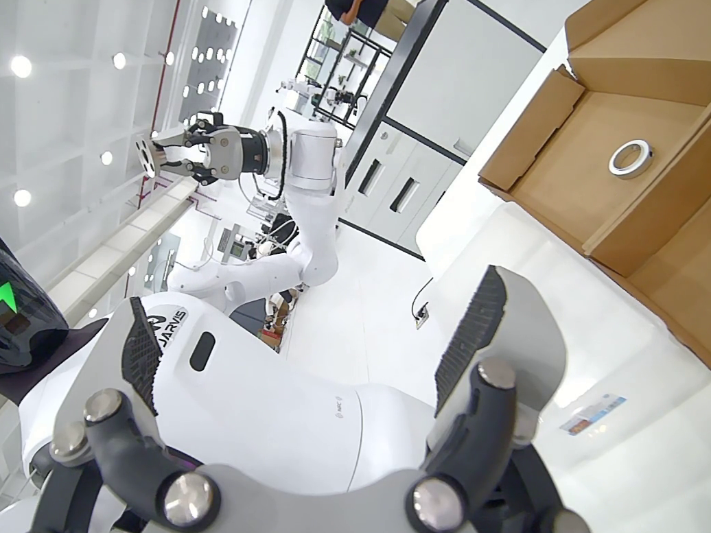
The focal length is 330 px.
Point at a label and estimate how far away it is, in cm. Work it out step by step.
Pixel: (591, 413)
Opposite edges: (565, 431), (617, 395)
Apparent size = √((617 − 565)² + (431 − 395)²) = 63 px
True size ≈ 6.7 cm
Distance from the camera = focal length × true size ÷ apparent size = 330 × 6.7 ÷ 63 = 35.1 cm
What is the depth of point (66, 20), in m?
4.069
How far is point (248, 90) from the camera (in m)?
6.332
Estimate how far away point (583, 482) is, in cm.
31.9
